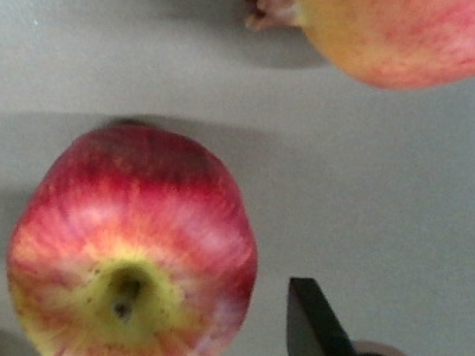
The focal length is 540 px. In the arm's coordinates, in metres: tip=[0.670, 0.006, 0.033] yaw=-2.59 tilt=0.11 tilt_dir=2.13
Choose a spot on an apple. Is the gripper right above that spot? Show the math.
Apple: at (134, 256)
Spot straight below the gripper: (130, 307)
Offset right in the image ≈ 0.004 m
Offset up in the image ≈ 0.031 m
Image right, in the arm's axes = (cos(yaw), sin(yaw)) = (cos(-2.59), sin(-2.59)) = (-0.852, -0.524)
Image up, in the arm's axes = (-sin(yaw), cos(yaw)) = (0.524, -0.852)
Move = offset right × image right + offset up × image up = 0.004 × (-0.852, -0.524) + 0.031 × (0.524, -0.852) = (0.013, -0.029) m
Target = tip + move = (0.670, 0.006) + (0.013, -0.029) = (0.683, -0.023) m
Distance to move = √(0.013² + (-0.029)²) = 0.032 m
Lined up (within 0.02 m)? 0.032 ≥ 0.02, so no
